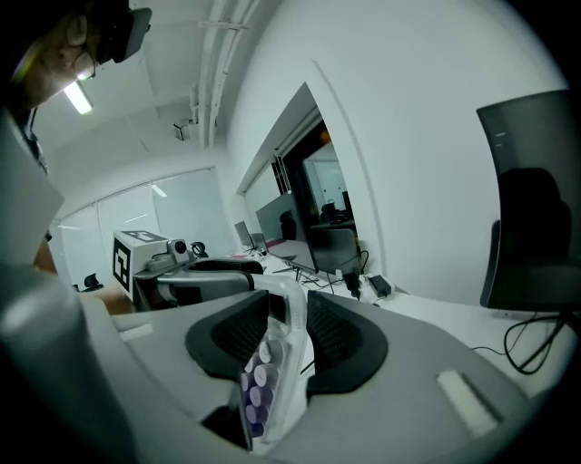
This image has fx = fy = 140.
**What is the true 3D distance from the spot at pixel 335,288 to the spot at pixel 324,318 in cm? Leave out the unit.**
57.0

**If you measured from the camera, would the spot at pixel 260,151 or the spot at pixel 361,119 be closer?**
spot at pixel 361,119

**What's the depth to the spot at pixel 335,288 in cm? Leave out the unit.**
57.2

**So how far is the spot at pixel 260,151 from the spot at pixel 186,258 in cm? Leave out the unit.**
130.1

